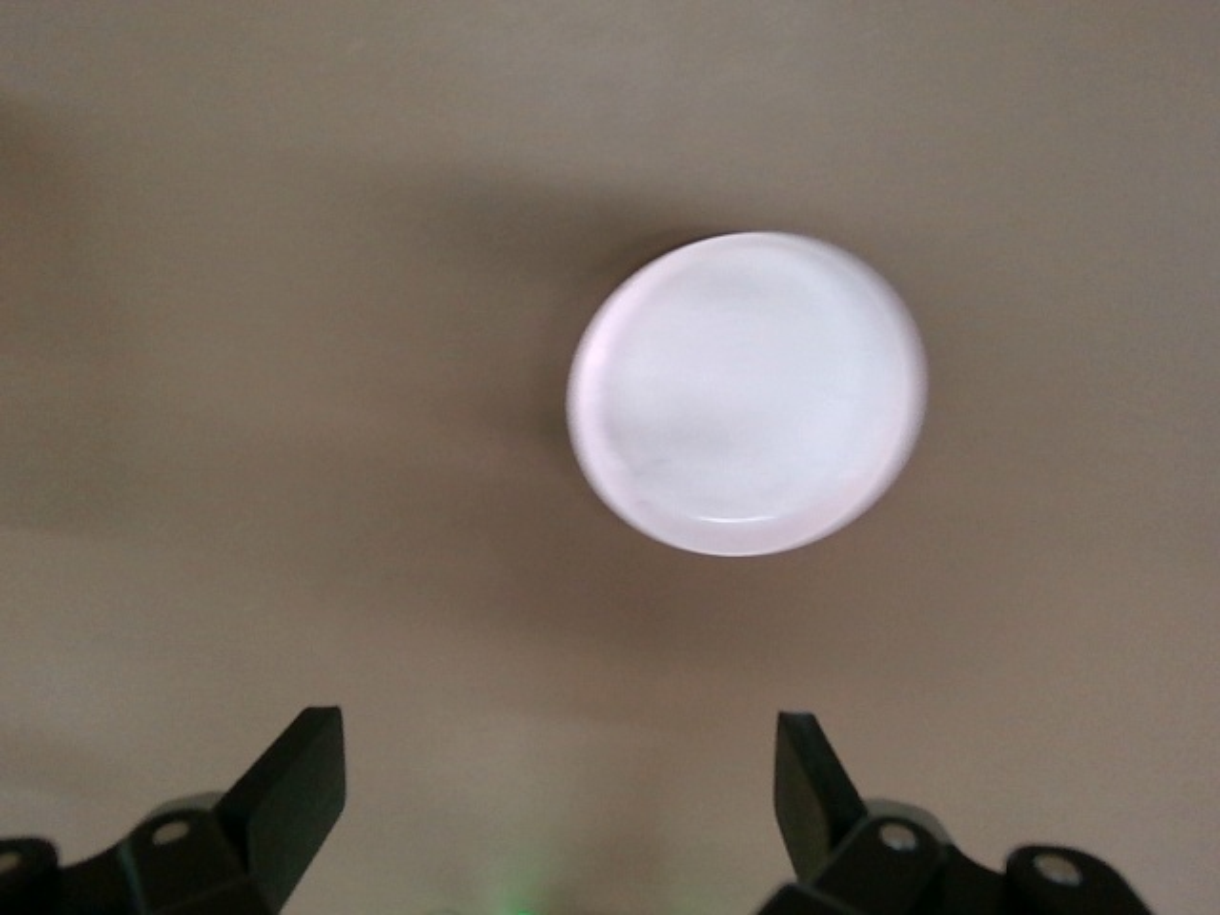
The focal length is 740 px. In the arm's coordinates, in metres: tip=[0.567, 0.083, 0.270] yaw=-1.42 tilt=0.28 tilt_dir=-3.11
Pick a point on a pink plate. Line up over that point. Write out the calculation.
Pink plate: pixel (748, 389)
Going straight down, the gripper lands at: (606, 383)
Gap right in the picture ≈ 0.079 m
Gap up in the picture ≈ -0.005 m
Picture right, in the arm's axes = (cos(yaw), sin(yaw)) = (cos(-1.42), sin(-1.42)) = (0.150, -0.989)
Picture up, in the arm's axes = (-sin(yaw), cos(yaw)) = (0.989, 0.150)
Move = gap right × picture right + gap up × picture up = 0.079 × (0.150, -0.989) + (-0.005) × (0.989, 0.150) = (0.007, -0.079) m
Goal = tip + move = (0.567, 0.083) + (0.007, -0.079) = (0.574, 0.004) m
Length of the move = √(0.007² + (-0.079)²) = 0.079 m
Lined up before the move (within 0.02 m)? 0.079 ≥ 0.02, so no
